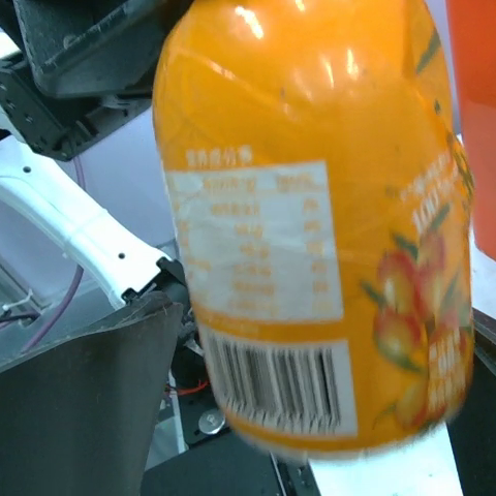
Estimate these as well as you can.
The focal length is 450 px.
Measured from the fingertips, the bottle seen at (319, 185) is 8.7 cm away.
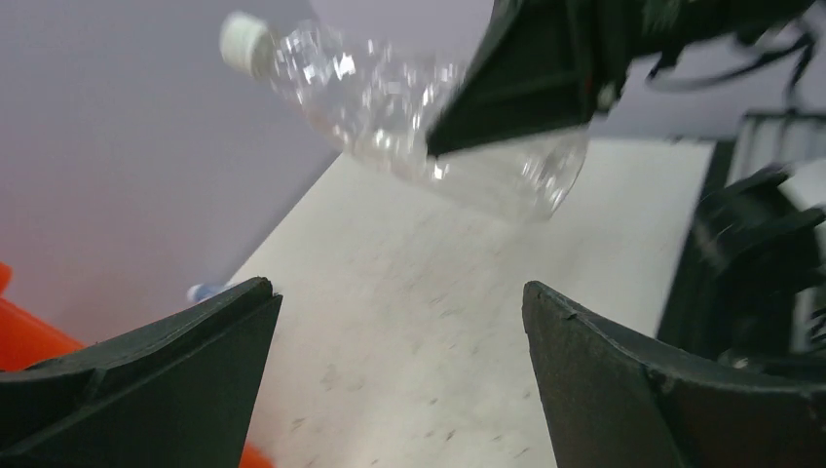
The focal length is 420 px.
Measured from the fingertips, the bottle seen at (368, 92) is 11.5 cm away.
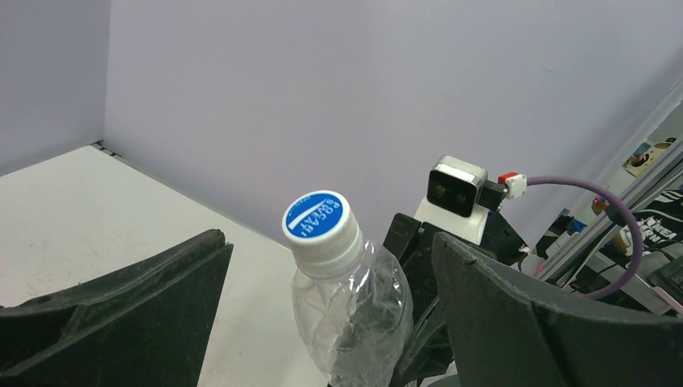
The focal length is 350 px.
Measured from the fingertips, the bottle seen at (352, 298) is 3.0 cm away.
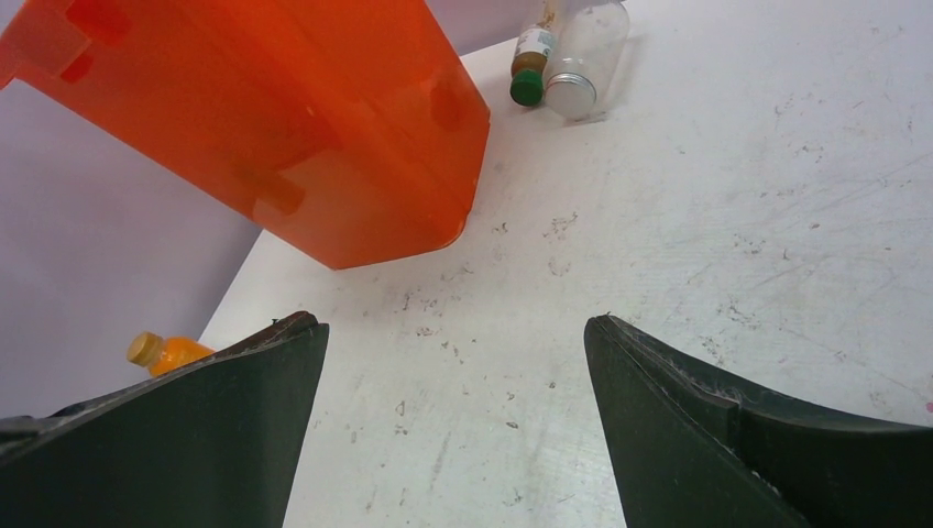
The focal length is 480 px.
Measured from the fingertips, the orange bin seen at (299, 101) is 30.3 cm away.
